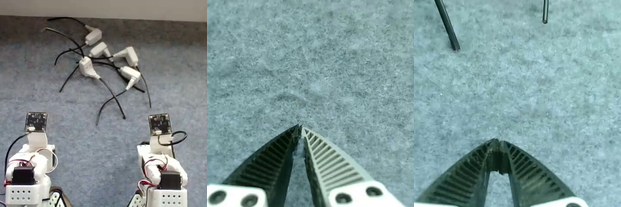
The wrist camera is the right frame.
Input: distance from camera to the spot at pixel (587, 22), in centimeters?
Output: 16.7
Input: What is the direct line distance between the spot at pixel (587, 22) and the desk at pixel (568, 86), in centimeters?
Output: 5.8
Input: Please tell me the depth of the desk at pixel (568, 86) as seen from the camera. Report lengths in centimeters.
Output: 15.5
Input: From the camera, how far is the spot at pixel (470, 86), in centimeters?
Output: 14.8
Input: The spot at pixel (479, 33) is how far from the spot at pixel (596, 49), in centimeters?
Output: 9.3
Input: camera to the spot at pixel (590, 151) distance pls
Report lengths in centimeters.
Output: 14.9
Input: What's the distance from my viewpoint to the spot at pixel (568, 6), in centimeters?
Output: 16.7
